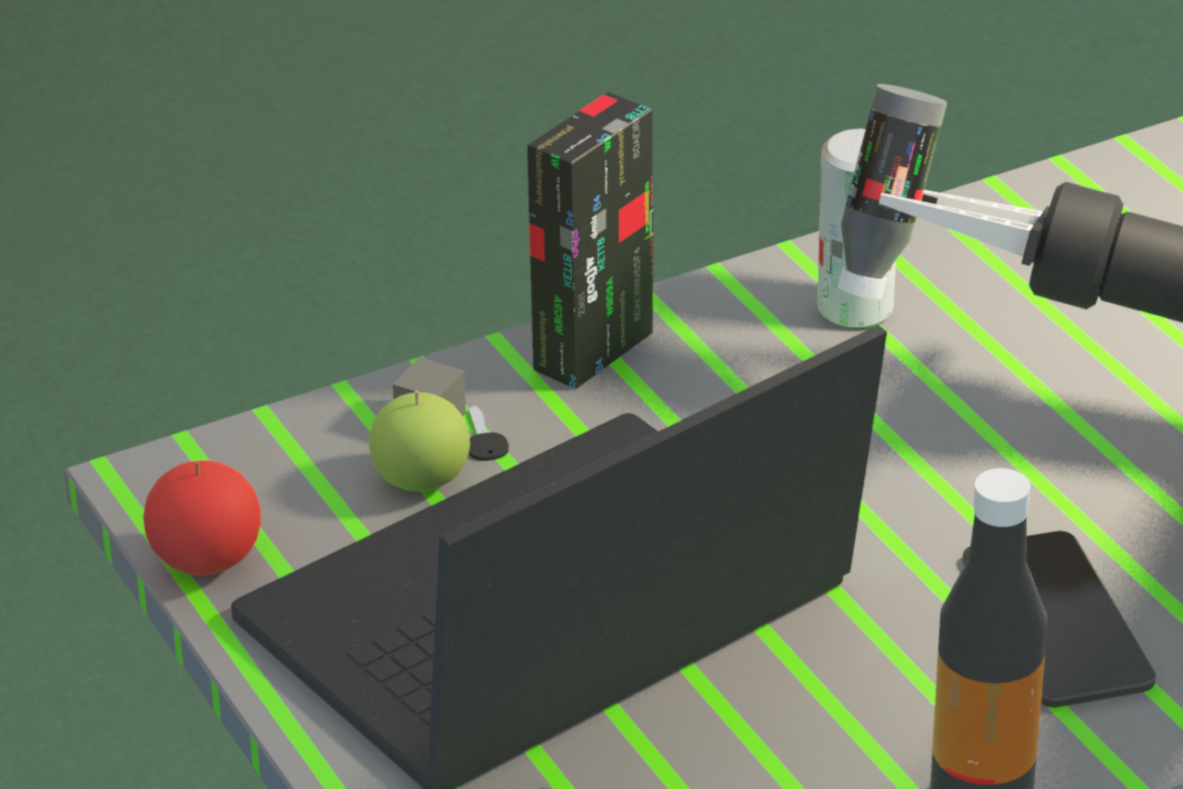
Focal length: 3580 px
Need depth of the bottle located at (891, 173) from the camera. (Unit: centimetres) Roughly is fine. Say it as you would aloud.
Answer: two hundred thirty-two centimetres
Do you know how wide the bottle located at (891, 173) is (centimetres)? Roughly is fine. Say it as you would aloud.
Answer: four centimetres
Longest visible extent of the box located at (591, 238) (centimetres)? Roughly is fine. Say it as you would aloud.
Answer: nineteen centimetres
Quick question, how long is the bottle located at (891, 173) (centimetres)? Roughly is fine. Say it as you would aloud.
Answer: fourteen centimetres
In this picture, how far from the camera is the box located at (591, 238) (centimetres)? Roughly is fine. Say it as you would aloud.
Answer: two hundred thirty-seven centimetres
